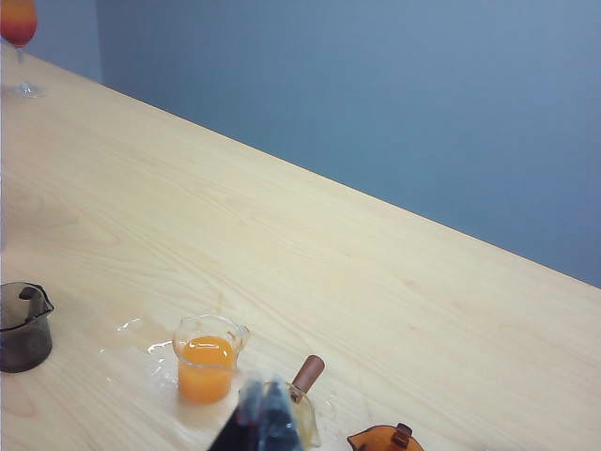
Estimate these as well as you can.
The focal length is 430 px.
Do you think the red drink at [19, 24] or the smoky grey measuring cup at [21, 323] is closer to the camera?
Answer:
smoky grey measuring cup
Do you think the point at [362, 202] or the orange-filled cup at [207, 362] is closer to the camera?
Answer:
orange-filled cup at [207, 362]
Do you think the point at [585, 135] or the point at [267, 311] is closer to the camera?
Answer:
point at [267, 311]
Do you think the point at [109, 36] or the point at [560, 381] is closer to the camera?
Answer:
point at [560, 381]
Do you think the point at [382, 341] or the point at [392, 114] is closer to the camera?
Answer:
point at [382, 341]
